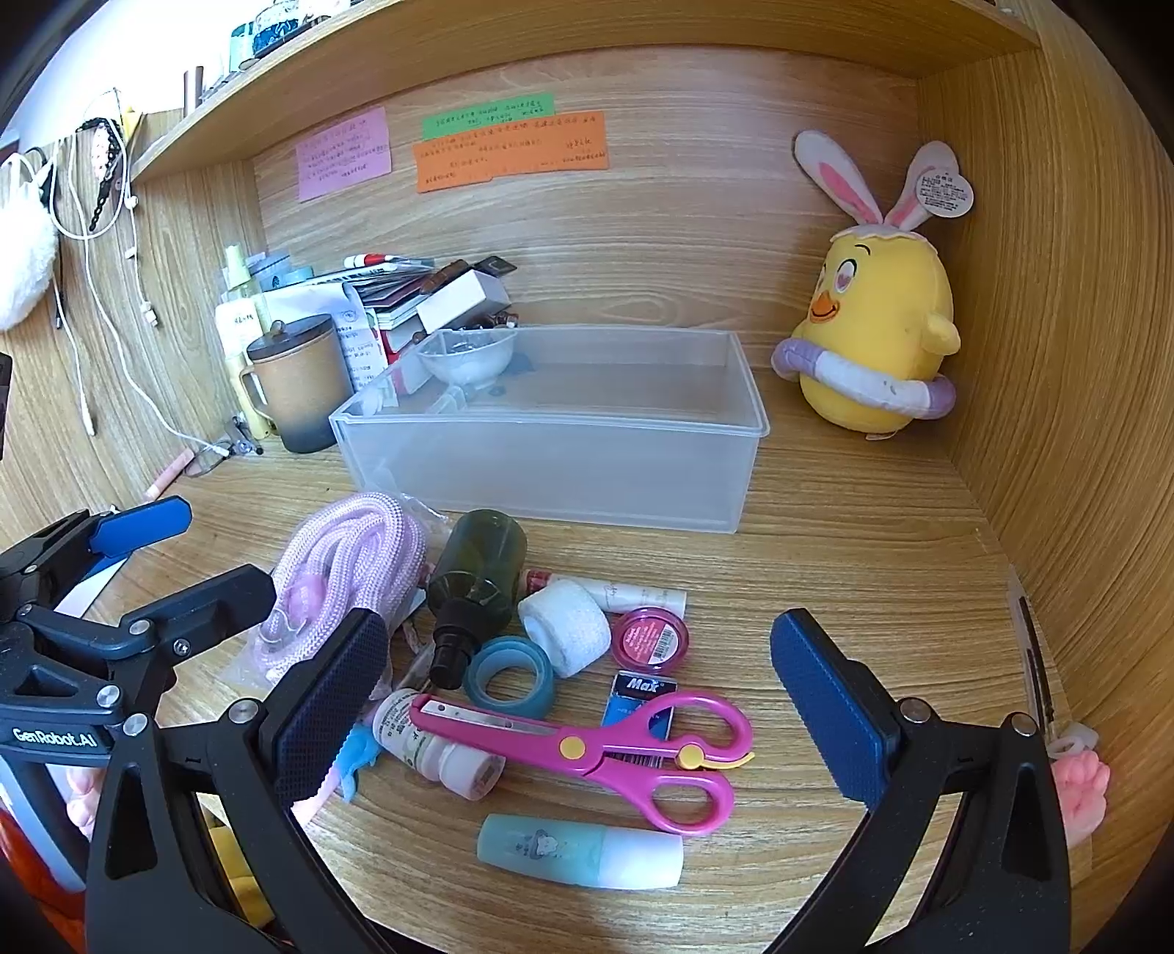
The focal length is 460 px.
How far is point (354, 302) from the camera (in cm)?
36.0
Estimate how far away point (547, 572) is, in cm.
22.9
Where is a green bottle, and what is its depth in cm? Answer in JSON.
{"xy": [478, 568], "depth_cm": 19.8}
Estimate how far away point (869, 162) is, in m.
0.277
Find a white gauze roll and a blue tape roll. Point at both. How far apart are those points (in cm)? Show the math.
White gauze roll: pixel (560, 617), depth ≈ 17.8 cm
Blue tape roll: pixel (499, 654), depth ≈ 18.7 cm
Gap across the image ≈ 3.4 cm
Depth gap = 18.7 - 17.8 = 0.9 cm
Straight-line distance = √(gap across the image² + depth gap²) = √(3.4² + 0.9²) = 3.5 cm
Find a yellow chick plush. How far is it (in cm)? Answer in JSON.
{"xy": [866, 352], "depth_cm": 26.3}
